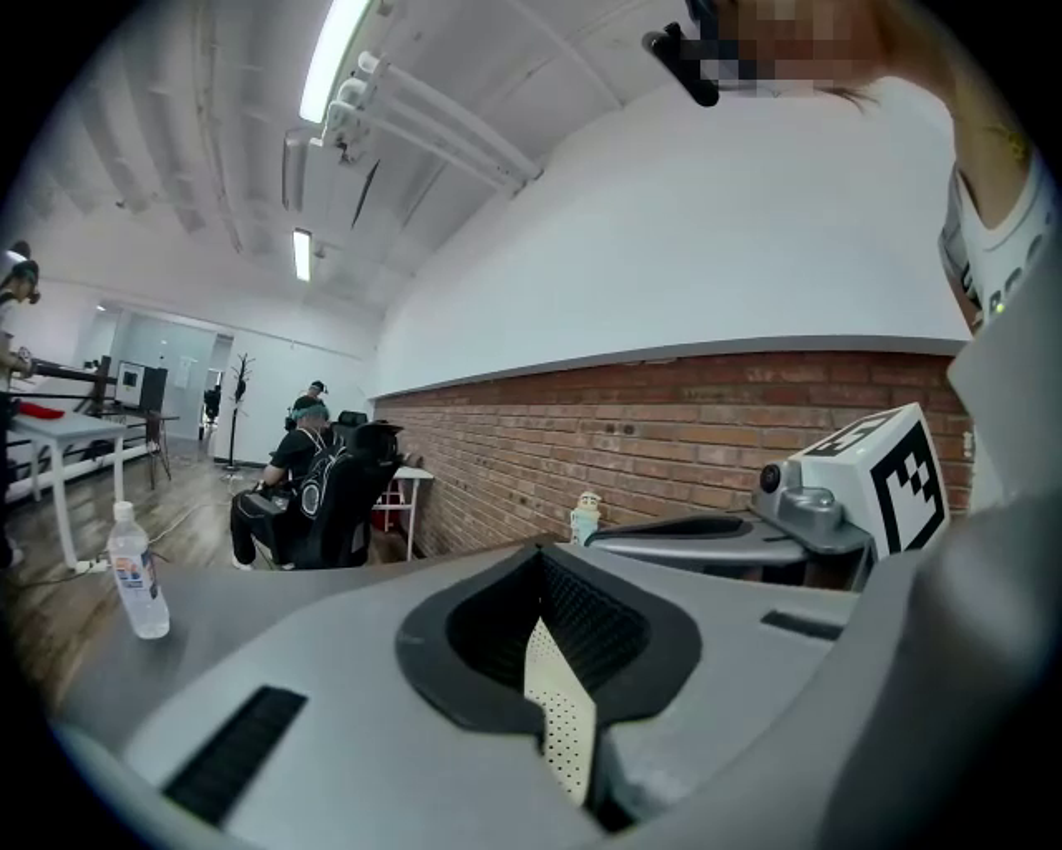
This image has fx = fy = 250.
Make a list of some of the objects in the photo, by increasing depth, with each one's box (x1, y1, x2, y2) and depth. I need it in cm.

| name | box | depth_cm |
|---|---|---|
| small figurine | [571, 491, 601, 545] | 75.5 |
| black office chair | [251, 422, 402, 569] | 95.0 |
| white table | [373, 467, 435, 561] | 177.7 |

